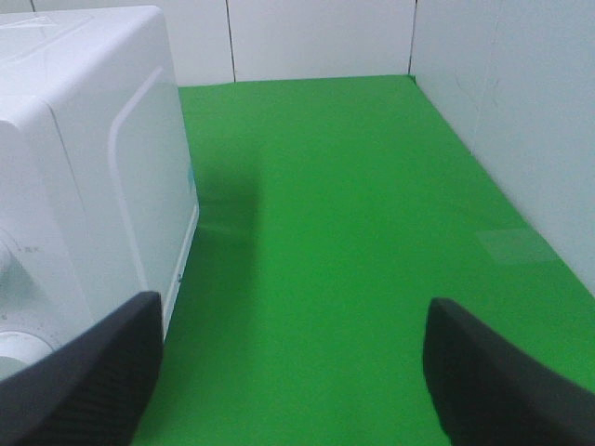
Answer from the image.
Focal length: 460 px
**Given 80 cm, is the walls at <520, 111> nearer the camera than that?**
yes

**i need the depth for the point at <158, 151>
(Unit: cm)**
39.1

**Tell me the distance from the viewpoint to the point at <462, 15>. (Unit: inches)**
26.3

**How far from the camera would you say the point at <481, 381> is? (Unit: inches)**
3.7

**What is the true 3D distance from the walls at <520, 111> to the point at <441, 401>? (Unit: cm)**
50.4

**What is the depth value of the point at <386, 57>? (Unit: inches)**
35.2

